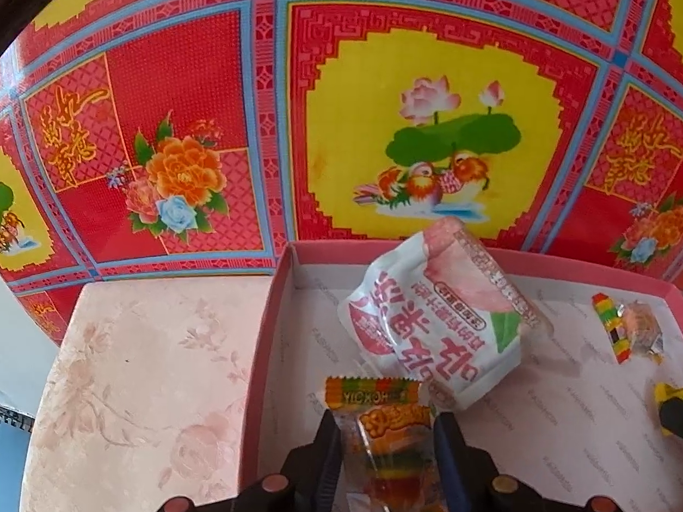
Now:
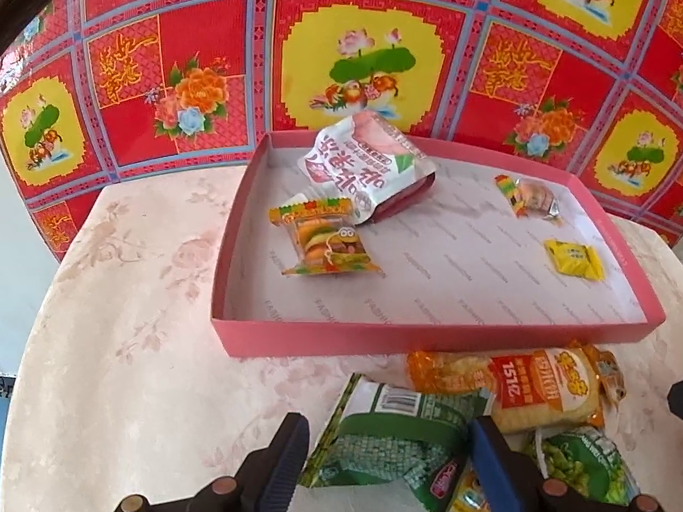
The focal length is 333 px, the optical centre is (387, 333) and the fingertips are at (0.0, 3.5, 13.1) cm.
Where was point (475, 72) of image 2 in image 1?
[597, 158]
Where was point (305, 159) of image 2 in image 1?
[349, 304]
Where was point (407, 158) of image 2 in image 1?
[510, 320]
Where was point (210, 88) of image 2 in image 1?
[197, 169]
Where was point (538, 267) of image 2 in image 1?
[638, 442]
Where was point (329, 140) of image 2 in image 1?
[388, 283]
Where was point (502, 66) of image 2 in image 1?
[629, 151]
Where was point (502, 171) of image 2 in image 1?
[601, 288]
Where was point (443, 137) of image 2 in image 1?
[539, 246]
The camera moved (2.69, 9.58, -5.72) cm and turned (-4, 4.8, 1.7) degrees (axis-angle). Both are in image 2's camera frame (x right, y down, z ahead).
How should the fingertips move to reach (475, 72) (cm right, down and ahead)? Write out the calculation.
Same point in image 1: (597, 158)
Lens distortion: too large to triangulate
Depth by eye ≈ 18.8 cm
Right of the camera ≈ 6.7 cm
Down from the camera ≈ -19.8 cm
Offset = (right, down, depth) - fingertips = (6.7, -19.8, 18.8) - (0.0, 3.5, 13.1) = (6.7, -23.3, 5.7) cm
Would closing now pinch that exact spot? no
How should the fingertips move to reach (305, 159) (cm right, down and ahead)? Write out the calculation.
Same point in image 1: (349, 304)
Lens distortion: too large to triangulate
Depth by eye ≈ 19.7 cm
Right of the camera ≈ -5.5 cm
Down from the camera ≈ -11.7 cm
Offset = (right, down, depth) - fingertips = (-5.5, -11.7, 19.7) - (0.0, 3.5, 13.1) = (-5.5, -15.2, 6.6) cm
Would closing now pinch that exact spot? no
